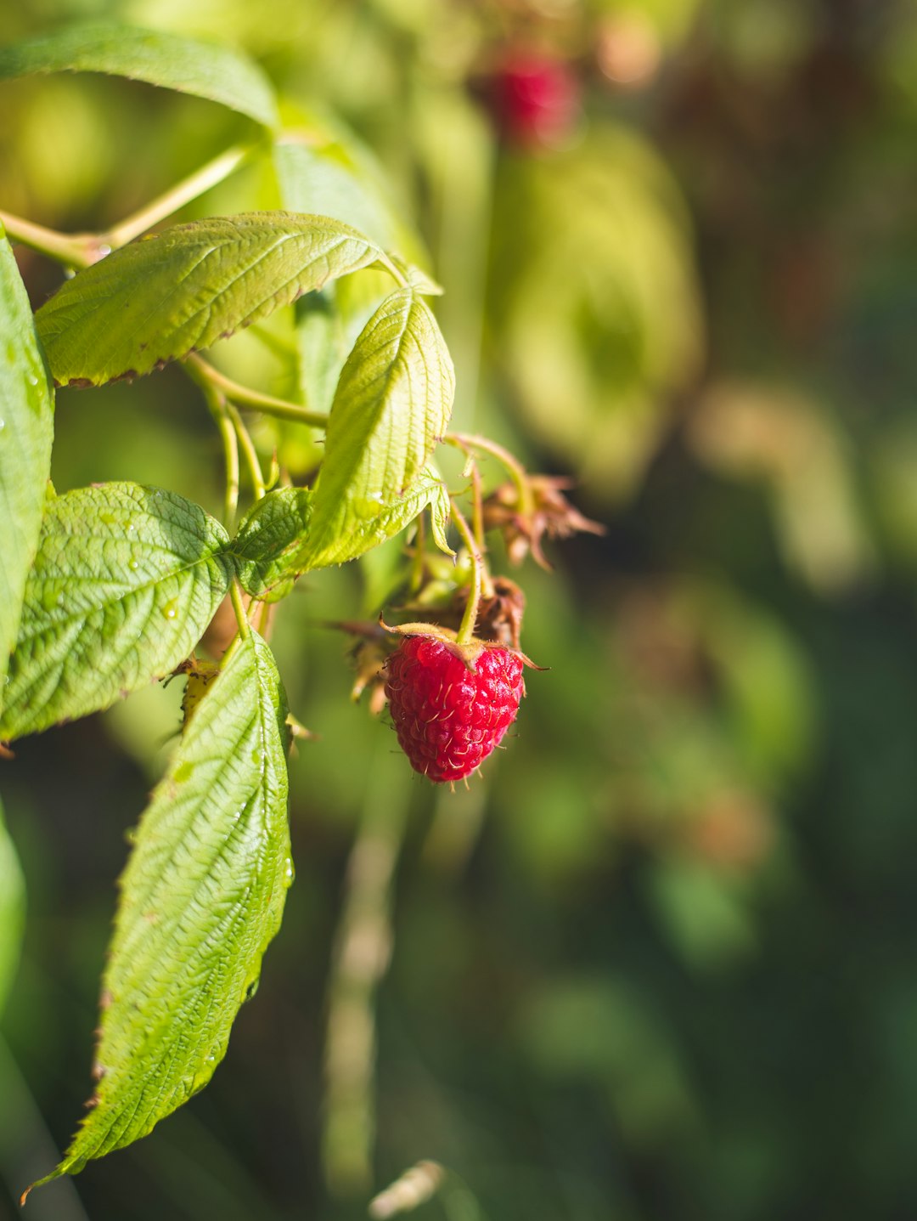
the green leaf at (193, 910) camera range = 20.6 cm.
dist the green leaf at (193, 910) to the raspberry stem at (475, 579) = 5.8 cm.
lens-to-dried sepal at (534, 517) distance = 25.5 cm.
